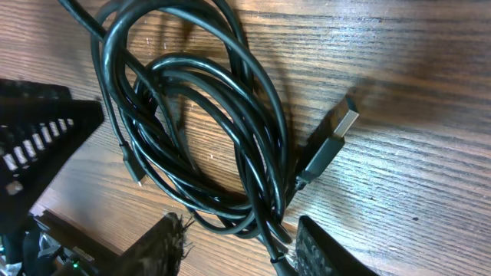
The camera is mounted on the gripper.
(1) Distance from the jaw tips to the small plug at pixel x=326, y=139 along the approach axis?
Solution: 1.7 centimeters.
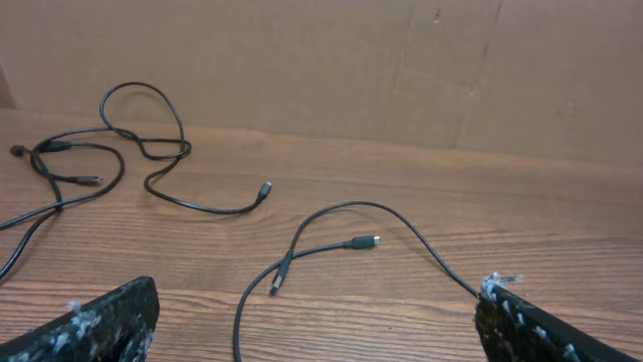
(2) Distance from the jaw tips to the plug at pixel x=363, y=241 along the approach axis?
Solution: 22.3 centimeters.
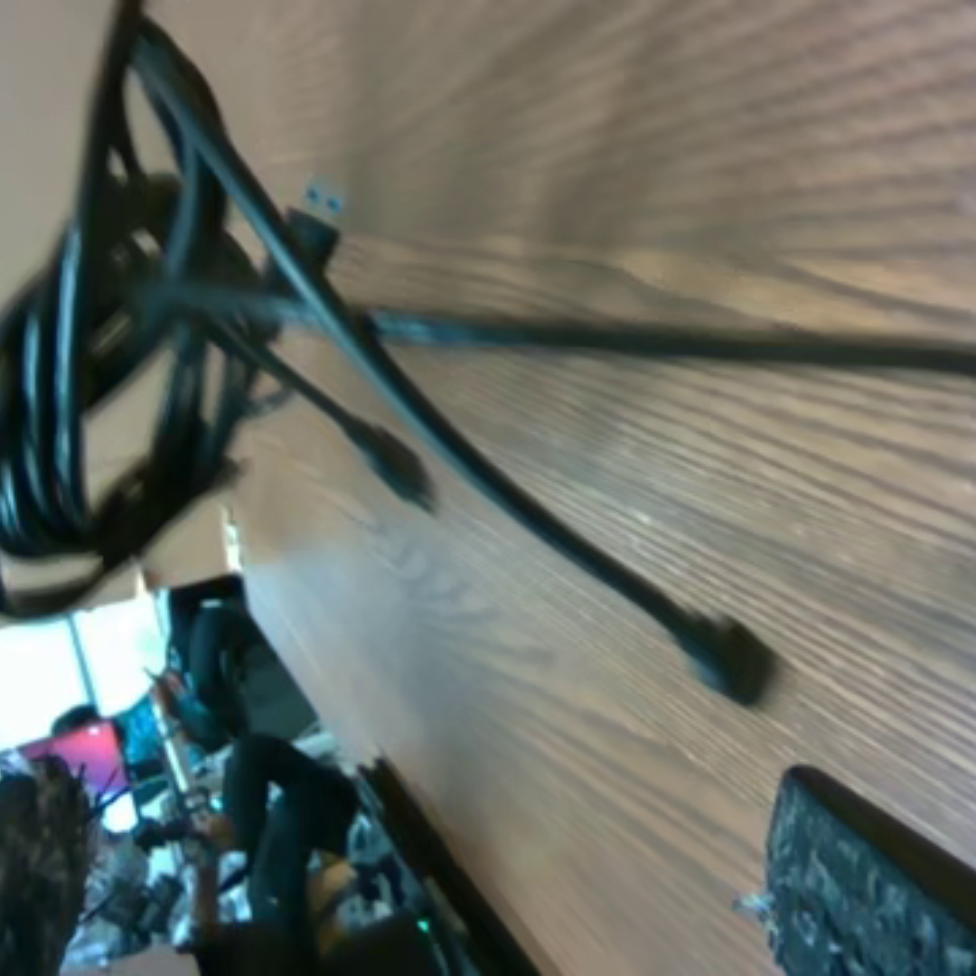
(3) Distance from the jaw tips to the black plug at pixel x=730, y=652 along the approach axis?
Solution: 14.2 centimeters.
